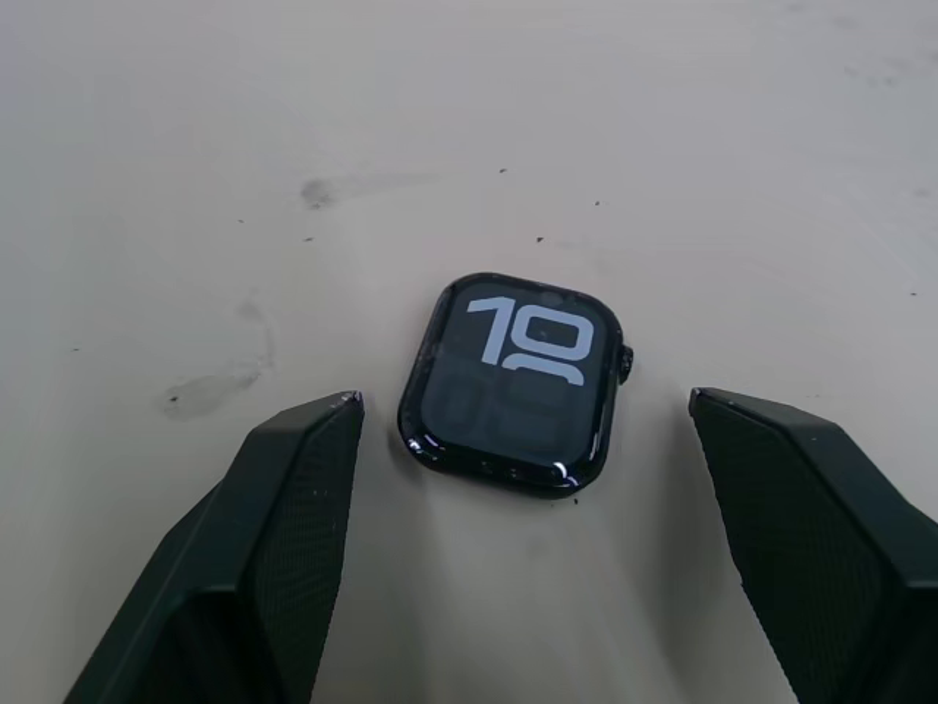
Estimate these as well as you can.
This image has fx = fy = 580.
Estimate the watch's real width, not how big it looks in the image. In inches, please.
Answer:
roughly 1.4 inches
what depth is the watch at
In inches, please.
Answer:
roughly 4.2 inches
